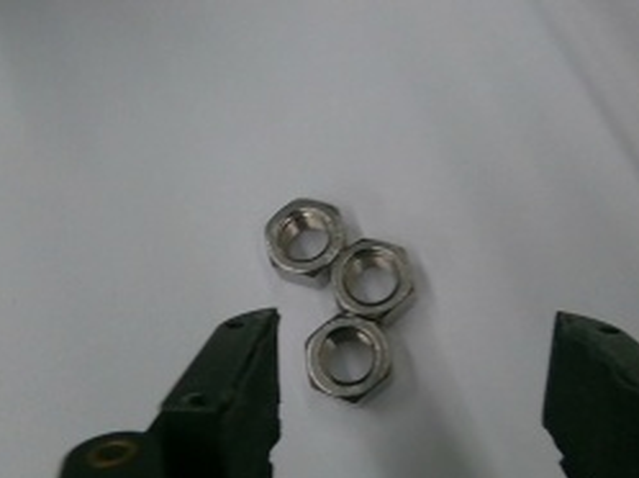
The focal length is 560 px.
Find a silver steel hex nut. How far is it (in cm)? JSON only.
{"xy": [345, 327], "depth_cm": 14.9}
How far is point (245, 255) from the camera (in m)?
0.17
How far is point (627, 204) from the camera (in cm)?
15.6
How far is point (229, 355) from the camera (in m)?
0.09
